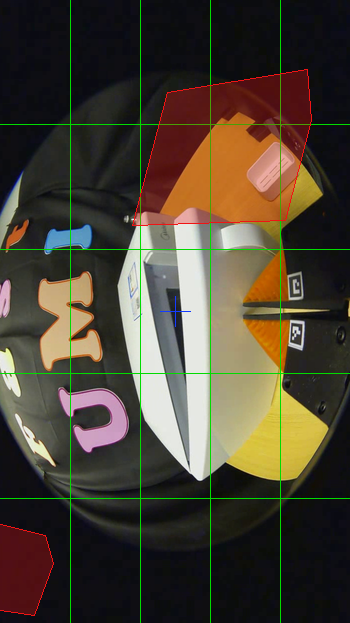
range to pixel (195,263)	11 centimetres
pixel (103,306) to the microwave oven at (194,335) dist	54 centimetres
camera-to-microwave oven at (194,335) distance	12 centimetres
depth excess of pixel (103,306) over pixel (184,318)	42 centimetres
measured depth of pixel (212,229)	12 centimetres
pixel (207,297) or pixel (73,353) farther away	pixel (73,353)
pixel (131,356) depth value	32 centimetres
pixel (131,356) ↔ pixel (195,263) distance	27 centimetres
